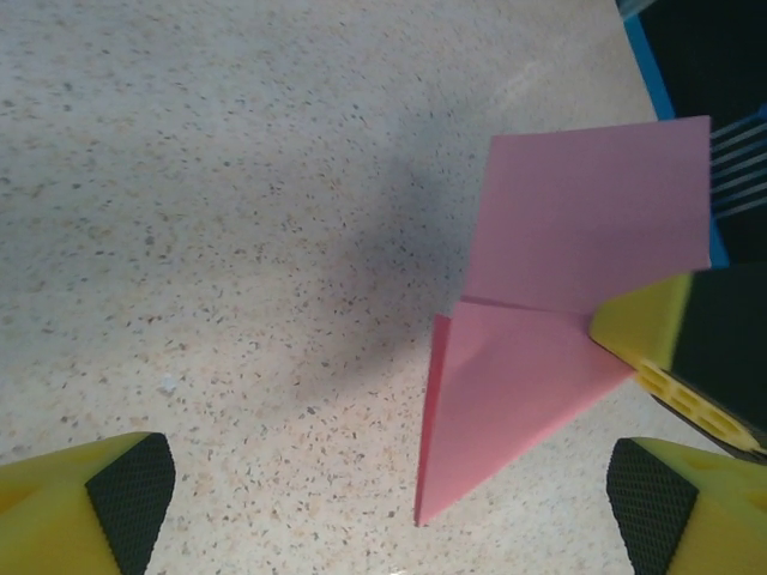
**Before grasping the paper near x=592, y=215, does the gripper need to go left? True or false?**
false

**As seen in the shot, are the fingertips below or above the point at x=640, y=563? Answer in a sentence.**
The fingertips appear above the point at x=640, y=563 in the shot.

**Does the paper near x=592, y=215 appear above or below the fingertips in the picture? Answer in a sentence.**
The paper near x=592, y=215 appears above the fingertips in the picture.

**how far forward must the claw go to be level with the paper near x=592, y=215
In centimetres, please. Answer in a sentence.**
Along where the gripper points, the separation between its tips and the paper near x=592, y=215 is 13.5 centimetres.

